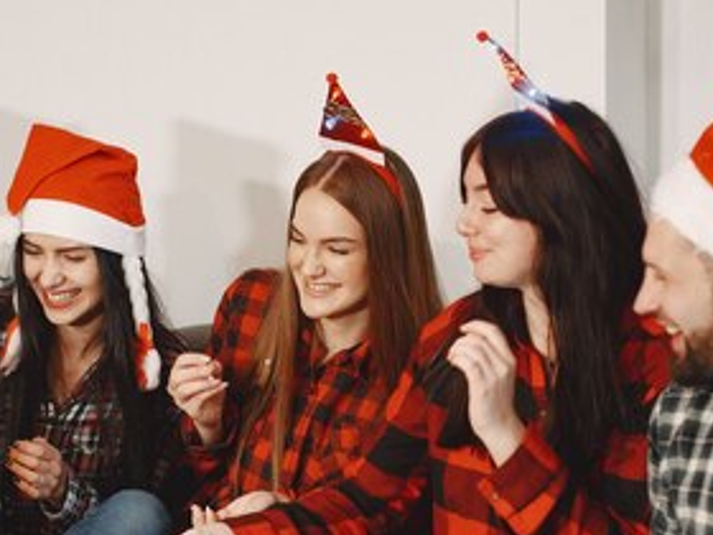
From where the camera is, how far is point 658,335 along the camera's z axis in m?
2.75

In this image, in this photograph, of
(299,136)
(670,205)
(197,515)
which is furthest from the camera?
(299,136)

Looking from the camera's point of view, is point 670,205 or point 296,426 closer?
point 670,205

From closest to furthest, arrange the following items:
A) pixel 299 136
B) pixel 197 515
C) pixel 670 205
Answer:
pixel 670 205 → pixel 197 515 → pixel 299 136

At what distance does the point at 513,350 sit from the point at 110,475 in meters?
0.73

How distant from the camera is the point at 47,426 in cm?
321

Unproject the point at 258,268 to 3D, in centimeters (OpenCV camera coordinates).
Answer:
(-16, 0, 338)

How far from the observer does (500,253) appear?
2742 mm

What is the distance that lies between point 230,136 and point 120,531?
850 mm

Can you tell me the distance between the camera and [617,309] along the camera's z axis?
108 inches

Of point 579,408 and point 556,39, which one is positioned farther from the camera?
point 556,39

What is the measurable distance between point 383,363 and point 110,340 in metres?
0.44

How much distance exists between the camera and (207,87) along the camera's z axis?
143 inches

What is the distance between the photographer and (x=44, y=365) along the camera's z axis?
3.24 metres

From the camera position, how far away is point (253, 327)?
3236 millimetres

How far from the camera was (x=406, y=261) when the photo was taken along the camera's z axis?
307cm

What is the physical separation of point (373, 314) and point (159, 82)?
0.81 meters

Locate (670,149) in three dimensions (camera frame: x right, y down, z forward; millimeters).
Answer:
(500, -188, 3435)

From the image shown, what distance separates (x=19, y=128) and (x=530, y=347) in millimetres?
1333

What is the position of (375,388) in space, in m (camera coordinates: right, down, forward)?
(0.03, 0.17, 3.04)

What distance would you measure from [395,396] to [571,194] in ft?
1.24

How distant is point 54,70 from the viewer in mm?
3741

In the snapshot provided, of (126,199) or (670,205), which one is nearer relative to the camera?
(670,205)
